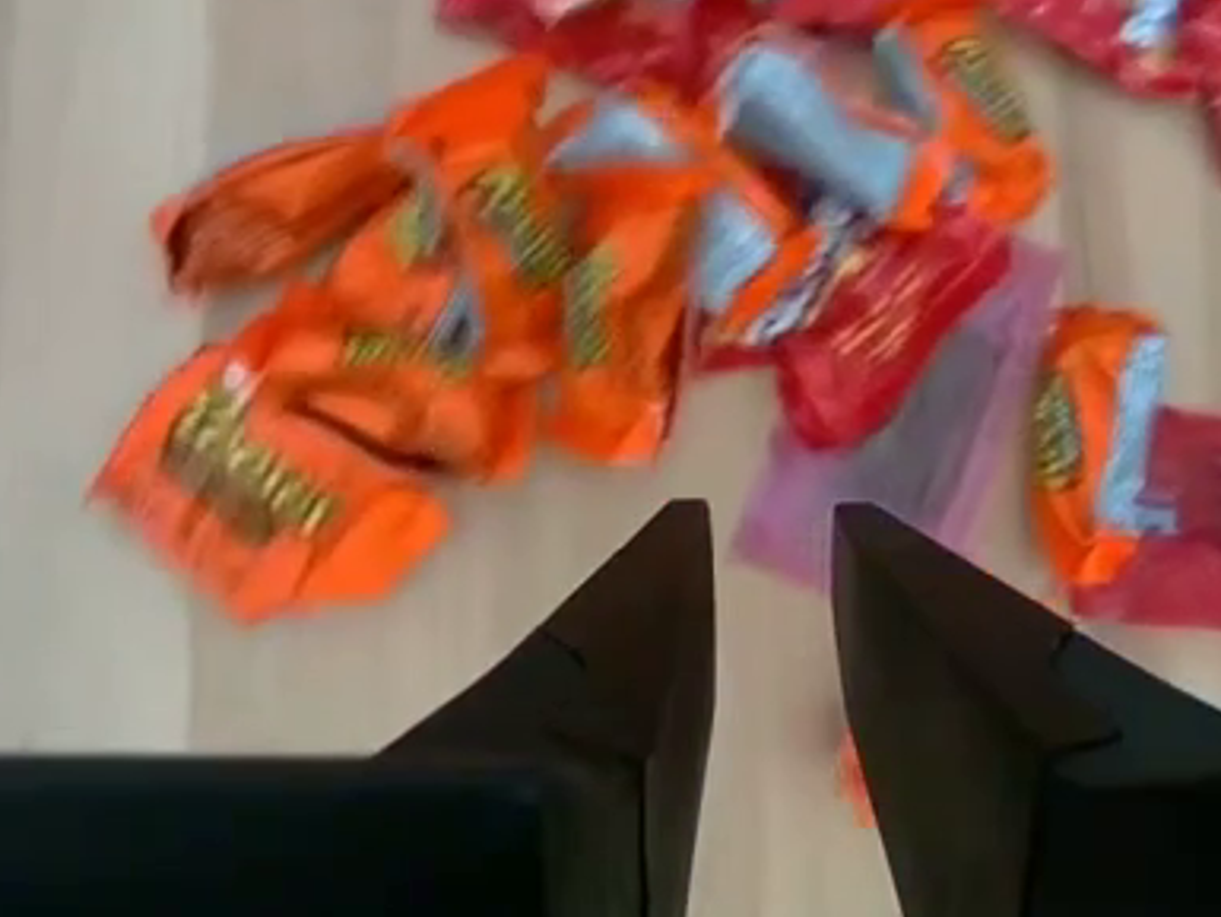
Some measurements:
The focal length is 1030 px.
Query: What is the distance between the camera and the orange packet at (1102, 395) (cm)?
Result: 27.2 cm
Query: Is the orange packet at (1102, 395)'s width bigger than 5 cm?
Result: no
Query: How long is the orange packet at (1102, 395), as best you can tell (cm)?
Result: 7.2 cm
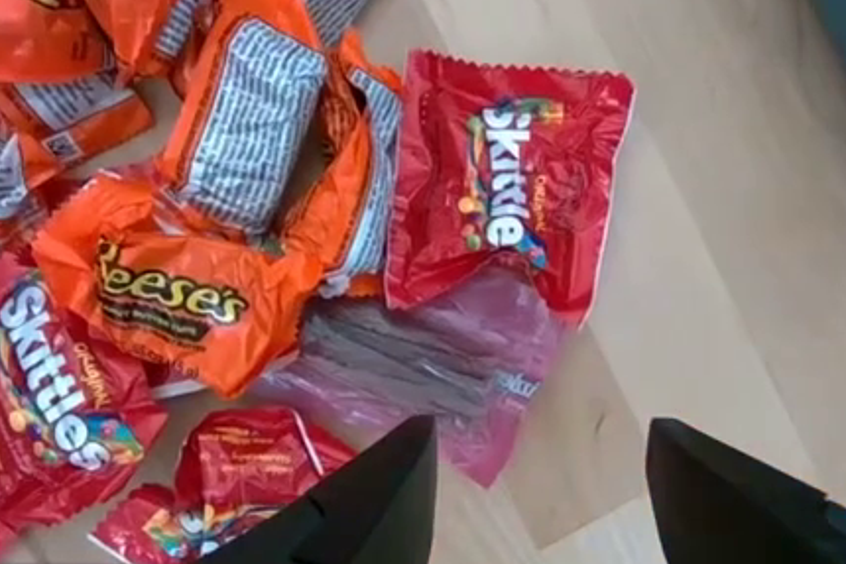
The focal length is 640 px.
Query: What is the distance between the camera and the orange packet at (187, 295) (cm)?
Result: 16.8 cm
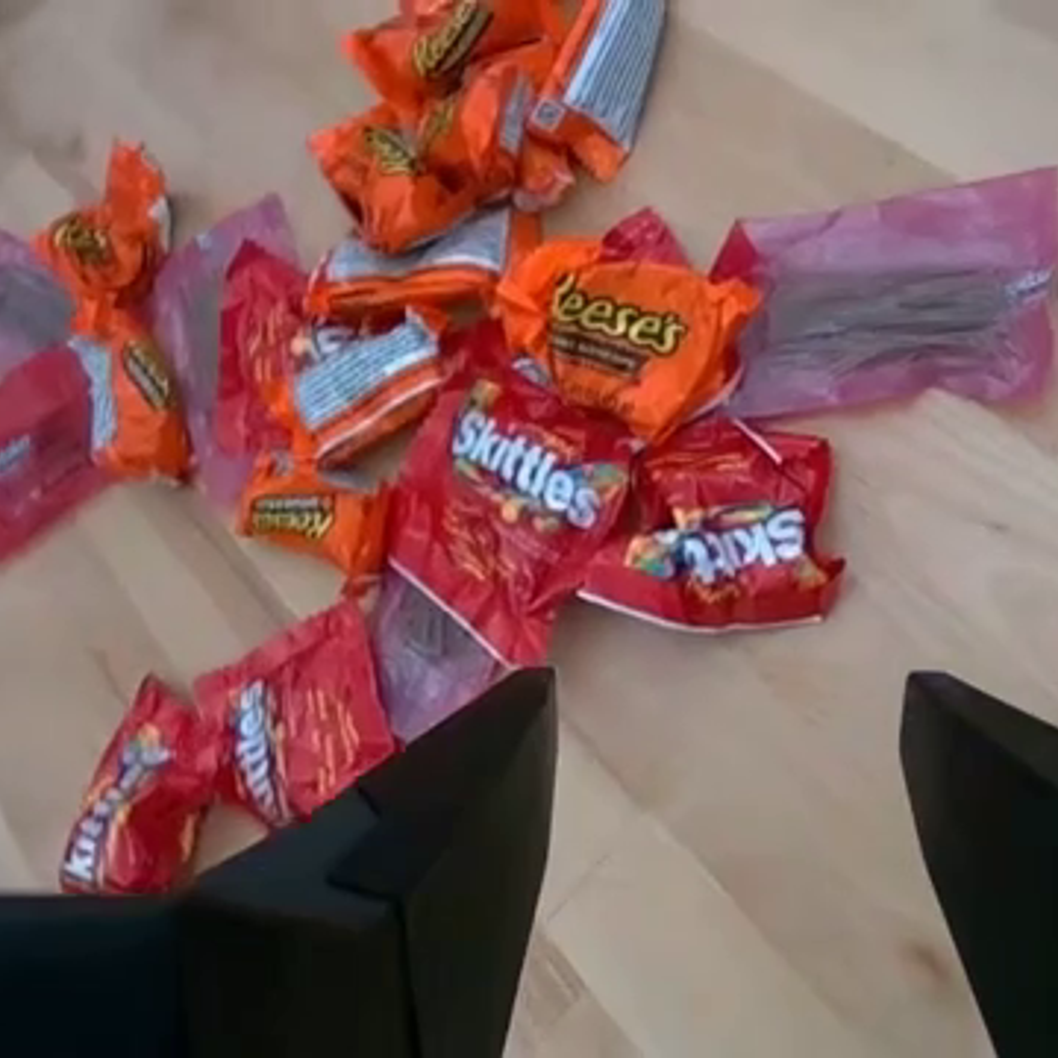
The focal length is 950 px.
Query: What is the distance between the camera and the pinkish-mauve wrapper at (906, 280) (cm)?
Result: 25.7 cm
